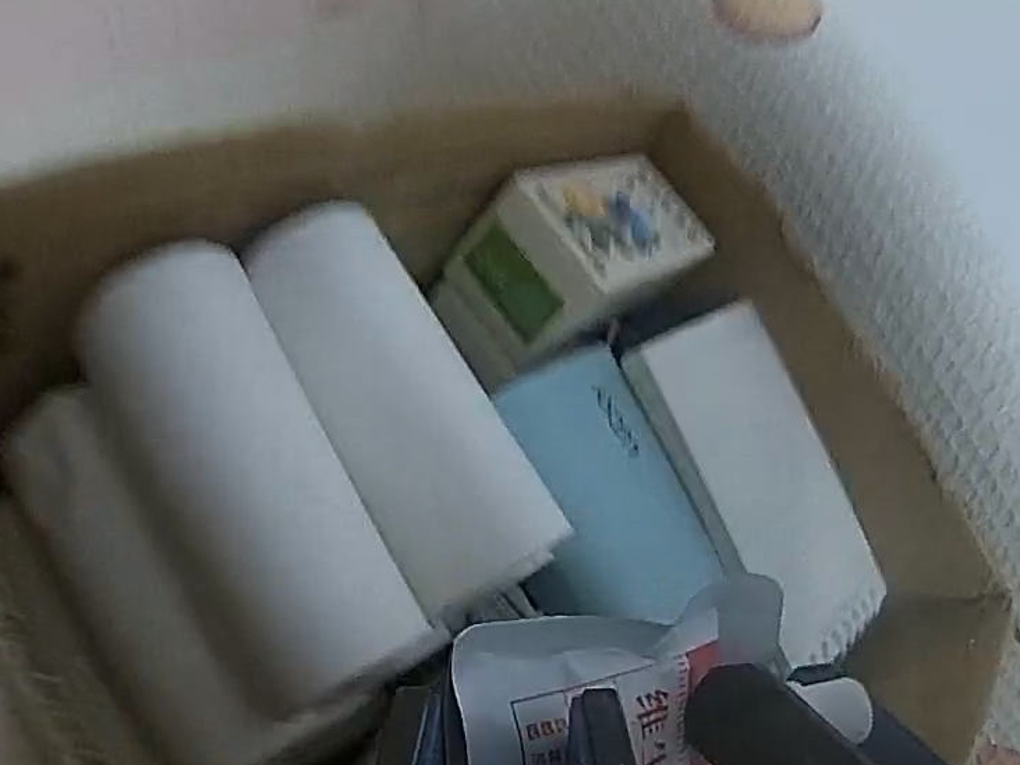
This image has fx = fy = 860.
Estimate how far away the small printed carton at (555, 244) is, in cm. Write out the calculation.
Physical size ≈ 5.5 cm
Edge pixels: (513, 176), (603, 322)
Size in the image = √((603 − 513)² + (322 − 176)²) = 172 px
Depth = focal length × physical size / size in the image = 860 × 5.5 / 172 = 27.5 cm
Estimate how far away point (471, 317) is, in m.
0.286
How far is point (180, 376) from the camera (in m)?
0.169
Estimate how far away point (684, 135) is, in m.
0.314
